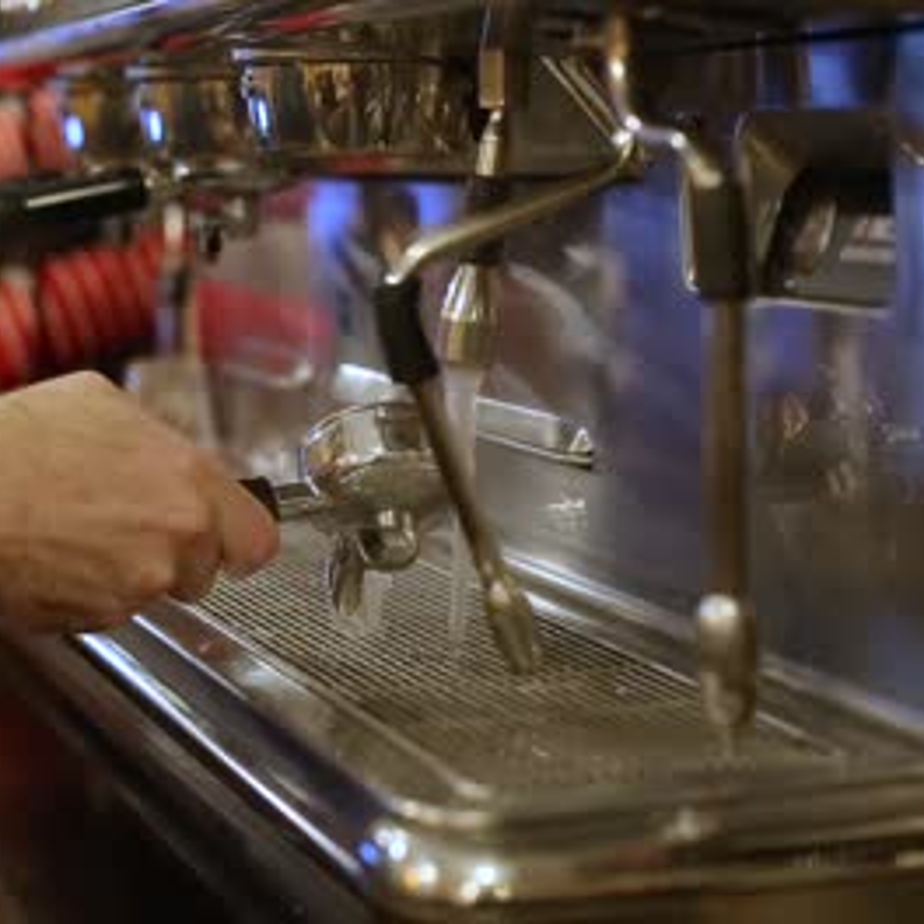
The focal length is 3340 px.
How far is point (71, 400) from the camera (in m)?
1.307
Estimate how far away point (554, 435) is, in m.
1.461
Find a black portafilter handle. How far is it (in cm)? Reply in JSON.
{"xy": [22, 215], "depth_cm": 152.1}
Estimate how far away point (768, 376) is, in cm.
131.1
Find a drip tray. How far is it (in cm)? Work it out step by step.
Pixel: (488, 712)
Opposite edges: (152, 621), (922, 761)
Size in the image = √((922 - 152)² + (761 - 621)²) = 783 px
Physical size ≈ 29.8 cm
Distance = focal length × physical size / size in the image = 3340 × 29.8 / 783 = 127.1 cm
